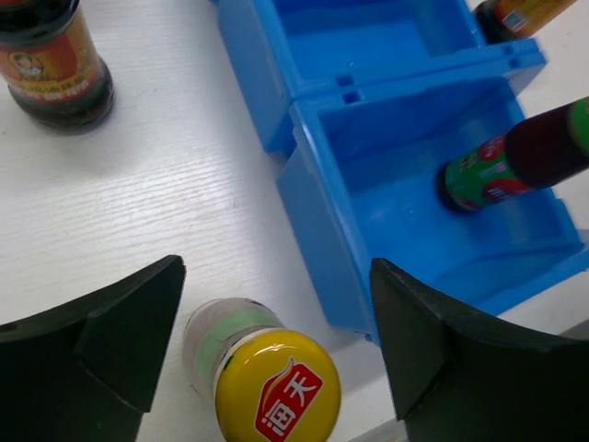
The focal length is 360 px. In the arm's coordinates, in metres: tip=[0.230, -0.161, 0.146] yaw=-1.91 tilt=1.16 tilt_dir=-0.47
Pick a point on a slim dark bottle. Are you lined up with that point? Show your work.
Slim dark bottle: pixel (545, 149)
Going straight down, the gripper lands at: (229, 289)
Gap right in the image: about 0.189 m
Gap up in the image: about 0.088 m
Image right, in the arm's axes = (cos(yaw), sin(yaw)) = (cos(-1.91), sin(-1.91)) = (-0.333, -0.943)
Image up, in the arm's axes = (-sin(yaw), cos(yaw)) = (0.943, -0.333)
Move = gap right * image right + gap up * image up = 0.189 * (-0.333, -0.943) + 0.088 * (0.943, -0.333) = (0.020, -0.208) m
Target = tip + move = (0.230, -0.161) + (0.020, -0.208) = (0.250, -0.369) m
Length of the move = sqrt(0.020^2 + (-0.208)^2) = 0.209 m
Lined up (within 0.02 m)? 0.209 >= 0.02, so no
